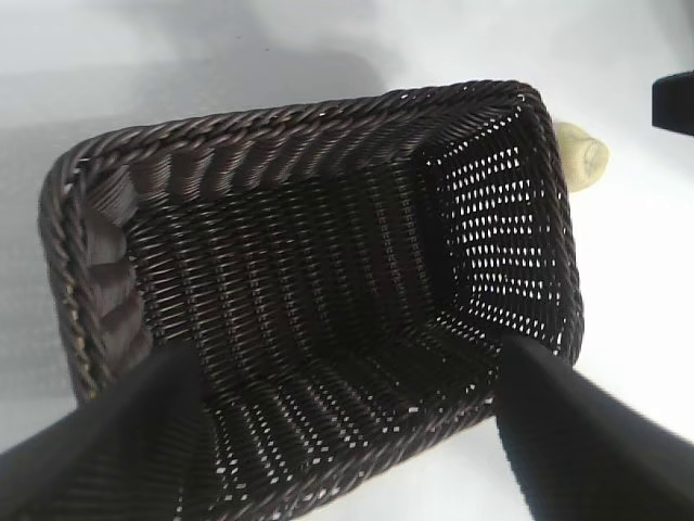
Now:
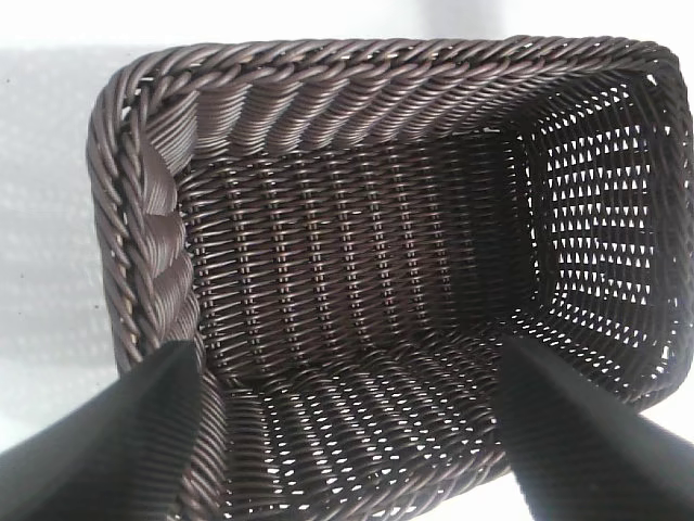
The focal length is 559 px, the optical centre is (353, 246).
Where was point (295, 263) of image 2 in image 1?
[236, 290]
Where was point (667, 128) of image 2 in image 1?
[535, 149]
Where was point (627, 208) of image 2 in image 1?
[516, 218]
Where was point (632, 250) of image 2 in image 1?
[525, 252]
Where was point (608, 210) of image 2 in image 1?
[503, 220]
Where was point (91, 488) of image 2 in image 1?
on the gripper
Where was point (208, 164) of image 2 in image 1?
[153, 213]
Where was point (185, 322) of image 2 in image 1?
[138, 351]
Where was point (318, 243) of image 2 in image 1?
[254, 271]
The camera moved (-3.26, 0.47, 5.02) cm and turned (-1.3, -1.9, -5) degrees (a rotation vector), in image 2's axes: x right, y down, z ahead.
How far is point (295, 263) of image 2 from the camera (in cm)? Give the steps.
In image 1: (236, 290)
Lens distortion: small
Corrected for the turn = (236, 290) rotated by (1.3, 1.9, 5) degrees = (253, 268)
Disparity in x = 253 - 295 = -42 px
Pixels from centre = 253 - 353 = -100 px
Depth = (focal length * move right - pixels from centre * move ahead) / disparity = (559 * (-3.26) - (-100) * 5.02) / (-42) = (-1822.34 - (-502)) / (-42) = -1320.34 / (-42) = 31.4 cm
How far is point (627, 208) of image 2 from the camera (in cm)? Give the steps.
In image 1: (516, 218)
Lens distortion: small
Corrected for the turn = (516, 218) rotated by (1.3, 1.9, 5) degrees = (539, 220)
Disparity in x = 539 - 627 = -88 px
Pixels from centre = 539 - 353 = 186 px
Depth = (focal length * move right - pixels from centre * move ahead) / disparity = (559 * (-3.26) - 186 * 5.02) / (-88) = (-1822.34 - 933.72) / (-88) = -2756.06 / (-88) = 31.3 cm
